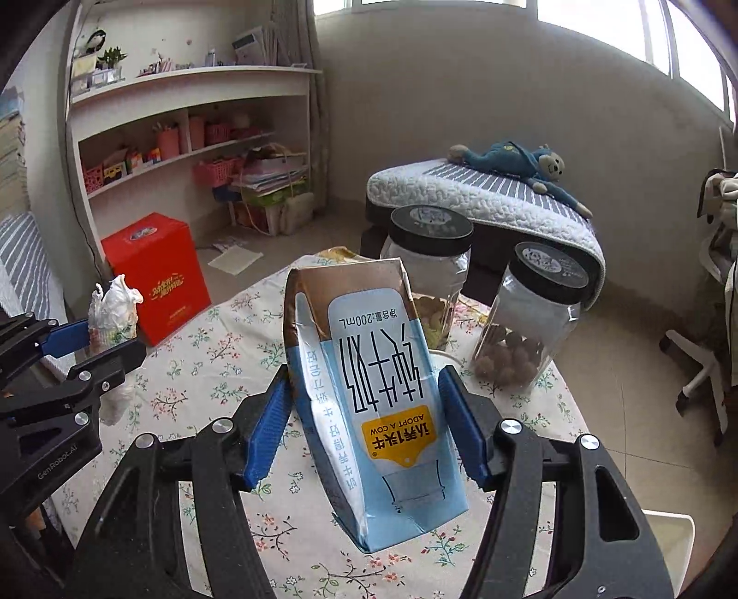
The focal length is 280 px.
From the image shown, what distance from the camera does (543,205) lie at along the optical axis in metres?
0.52

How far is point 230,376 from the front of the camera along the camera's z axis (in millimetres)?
316

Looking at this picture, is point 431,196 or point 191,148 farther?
point 191,148

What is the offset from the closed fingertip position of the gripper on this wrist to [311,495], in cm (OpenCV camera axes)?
(-5.5, 14.4, 8.7)

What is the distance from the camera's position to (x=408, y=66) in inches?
33.43

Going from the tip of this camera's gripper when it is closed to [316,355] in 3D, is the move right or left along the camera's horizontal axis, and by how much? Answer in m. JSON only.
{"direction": "left", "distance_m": 0.021}

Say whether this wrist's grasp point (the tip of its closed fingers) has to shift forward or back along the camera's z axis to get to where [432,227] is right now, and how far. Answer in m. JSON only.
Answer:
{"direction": "forward", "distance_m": 0.151}

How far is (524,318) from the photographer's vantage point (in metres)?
0.26

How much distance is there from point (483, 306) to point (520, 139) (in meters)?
0.82

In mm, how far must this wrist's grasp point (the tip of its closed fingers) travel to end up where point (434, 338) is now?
227

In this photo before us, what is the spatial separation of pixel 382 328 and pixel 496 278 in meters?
0.53

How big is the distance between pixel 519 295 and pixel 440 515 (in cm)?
22.5

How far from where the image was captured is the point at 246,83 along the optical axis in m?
0.71

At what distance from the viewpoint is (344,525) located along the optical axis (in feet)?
0.27

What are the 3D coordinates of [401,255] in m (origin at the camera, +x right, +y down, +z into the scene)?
(0.032, -0.047, 0.288)

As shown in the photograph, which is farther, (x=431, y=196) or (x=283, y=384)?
(x=431, y=196)

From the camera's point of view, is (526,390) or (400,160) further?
(400,160)

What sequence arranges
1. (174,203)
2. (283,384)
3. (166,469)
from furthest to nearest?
(174,203) > (283,384) > (166,469)

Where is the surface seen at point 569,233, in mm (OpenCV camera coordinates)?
(385, -131, 438)

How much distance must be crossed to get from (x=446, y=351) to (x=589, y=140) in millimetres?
1015

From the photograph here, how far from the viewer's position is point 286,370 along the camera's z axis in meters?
0.11

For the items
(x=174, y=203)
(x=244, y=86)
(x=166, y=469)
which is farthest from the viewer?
(x=174, y=203)

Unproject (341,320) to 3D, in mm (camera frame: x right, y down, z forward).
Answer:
(-11, 7, 110)

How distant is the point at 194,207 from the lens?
1.14 m

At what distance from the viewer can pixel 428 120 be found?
0.96 meters

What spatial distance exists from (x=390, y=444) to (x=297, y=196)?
4.064 ft

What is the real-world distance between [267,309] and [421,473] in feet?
1.22
